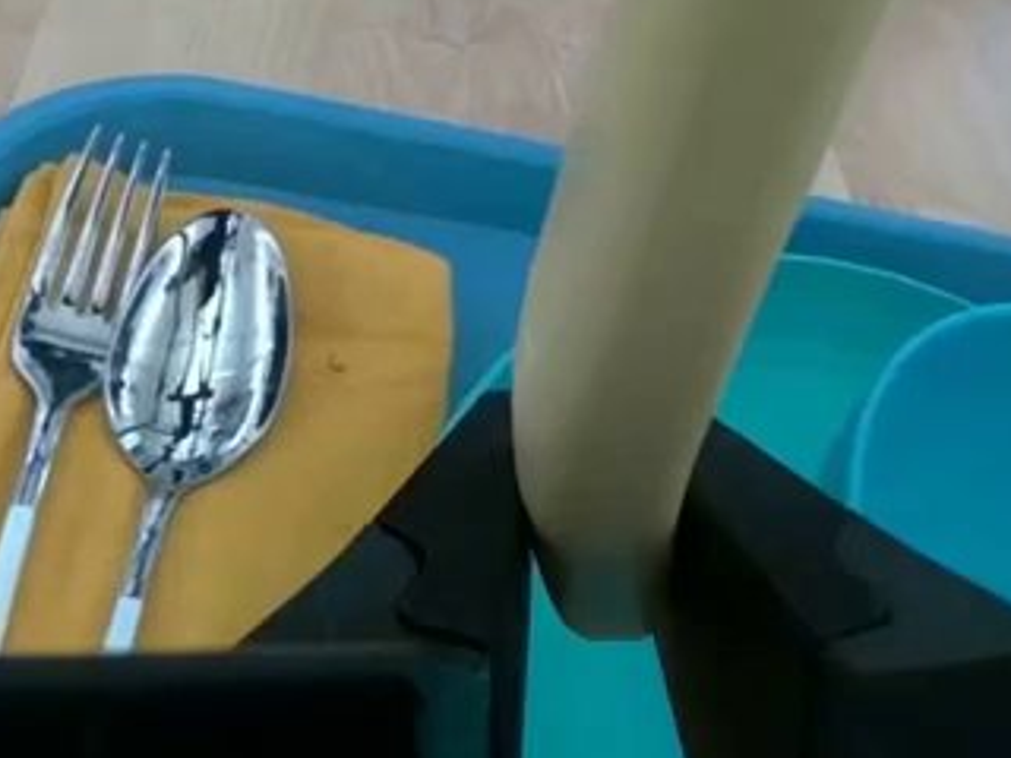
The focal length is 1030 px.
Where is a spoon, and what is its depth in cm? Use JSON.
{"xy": [200, 342], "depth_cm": 23.0}
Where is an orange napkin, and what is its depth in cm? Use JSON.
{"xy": [270, 519], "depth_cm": 22.7}
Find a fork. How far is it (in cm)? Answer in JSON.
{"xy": [67, 314], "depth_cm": 23.8}
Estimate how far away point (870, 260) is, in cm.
32.1
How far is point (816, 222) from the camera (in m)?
0.315
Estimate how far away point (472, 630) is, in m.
0.060
